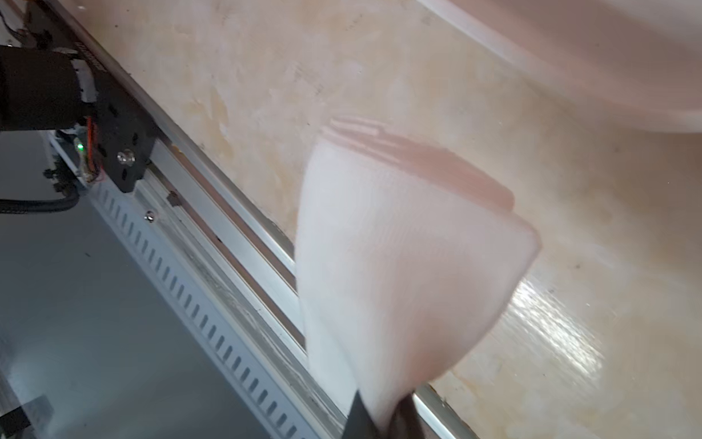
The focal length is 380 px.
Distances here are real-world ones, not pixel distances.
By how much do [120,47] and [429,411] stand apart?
355 millimetres

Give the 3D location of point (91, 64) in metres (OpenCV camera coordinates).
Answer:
(-0.224, -0.126, 0.342)

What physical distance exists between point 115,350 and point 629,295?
458 millimetres

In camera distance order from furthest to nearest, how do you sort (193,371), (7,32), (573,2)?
(7,32) → (193,371) → (573,2)

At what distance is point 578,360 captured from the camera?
0.188 meters

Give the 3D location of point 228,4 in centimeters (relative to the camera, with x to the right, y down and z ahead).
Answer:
(-8.3, -13.8, 25.9)

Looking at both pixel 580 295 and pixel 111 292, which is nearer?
pixel 580 295

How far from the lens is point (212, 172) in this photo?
0.994ft

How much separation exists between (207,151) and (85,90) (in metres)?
0.135

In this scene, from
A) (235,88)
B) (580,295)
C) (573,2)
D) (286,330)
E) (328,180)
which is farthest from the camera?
(286,330)

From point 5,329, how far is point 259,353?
0.477 metres

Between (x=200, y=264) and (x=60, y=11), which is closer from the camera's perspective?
(x=200, y=264)

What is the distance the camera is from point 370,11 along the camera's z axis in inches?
8.14

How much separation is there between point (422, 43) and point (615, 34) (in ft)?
0.288

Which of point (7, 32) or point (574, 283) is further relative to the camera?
point (7, 32)

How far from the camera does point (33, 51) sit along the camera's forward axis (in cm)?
32.1

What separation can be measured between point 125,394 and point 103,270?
4.89 inches

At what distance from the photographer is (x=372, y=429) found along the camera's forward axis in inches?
3.16

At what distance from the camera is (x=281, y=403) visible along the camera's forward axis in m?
0.308

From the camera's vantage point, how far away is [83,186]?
1.268ft

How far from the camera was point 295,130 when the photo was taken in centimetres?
25.1

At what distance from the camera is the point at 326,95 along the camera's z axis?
0.766 feet

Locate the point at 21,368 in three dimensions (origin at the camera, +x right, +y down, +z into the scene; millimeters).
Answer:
(-436, 182, 560)
